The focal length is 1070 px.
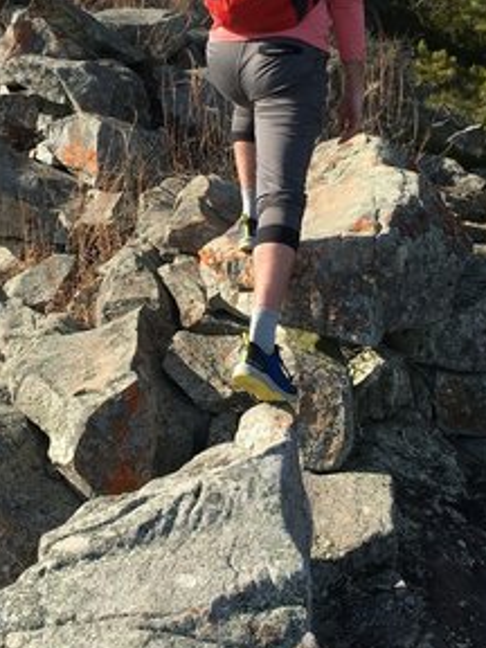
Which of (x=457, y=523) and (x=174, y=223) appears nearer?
(x=457, y=523)

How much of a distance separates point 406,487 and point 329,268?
3.02 feet

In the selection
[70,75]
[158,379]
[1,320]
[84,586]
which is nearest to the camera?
[84,586]

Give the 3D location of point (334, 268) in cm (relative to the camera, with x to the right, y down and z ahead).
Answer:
(37, -23, 441)

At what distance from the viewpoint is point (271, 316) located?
3872 mm

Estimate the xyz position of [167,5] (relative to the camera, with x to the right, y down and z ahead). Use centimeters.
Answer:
(-69, -291, 959)

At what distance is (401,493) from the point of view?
4.29m

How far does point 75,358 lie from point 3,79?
3641mm

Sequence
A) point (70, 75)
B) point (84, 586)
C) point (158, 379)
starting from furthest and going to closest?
point (70, 75) > point (158, 379) > point (84, 586)

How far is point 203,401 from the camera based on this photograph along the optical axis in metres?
4.35

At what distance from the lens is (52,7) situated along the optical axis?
7600 millimetres

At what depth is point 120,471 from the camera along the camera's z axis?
399 centimetres

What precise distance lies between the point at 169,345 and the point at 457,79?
6.73 m

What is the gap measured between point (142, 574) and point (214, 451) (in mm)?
684

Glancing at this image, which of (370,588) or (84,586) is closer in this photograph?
(84,586)

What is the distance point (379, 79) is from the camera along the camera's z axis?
8.14 meters

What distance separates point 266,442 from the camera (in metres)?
3.48

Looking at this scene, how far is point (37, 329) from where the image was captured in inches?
200

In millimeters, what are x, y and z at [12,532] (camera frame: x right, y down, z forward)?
(-820, 736, 3853)

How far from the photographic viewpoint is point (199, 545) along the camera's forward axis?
10.4ft

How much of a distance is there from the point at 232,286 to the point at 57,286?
1.34 m

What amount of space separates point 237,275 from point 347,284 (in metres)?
0.50
